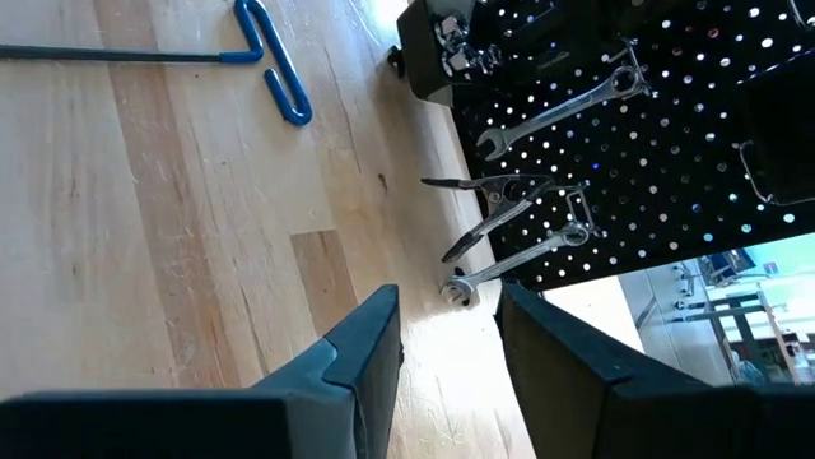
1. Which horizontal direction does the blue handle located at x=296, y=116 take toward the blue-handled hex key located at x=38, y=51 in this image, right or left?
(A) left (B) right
(A) left
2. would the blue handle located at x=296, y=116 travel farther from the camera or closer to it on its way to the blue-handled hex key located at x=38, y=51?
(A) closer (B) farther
(A) closer
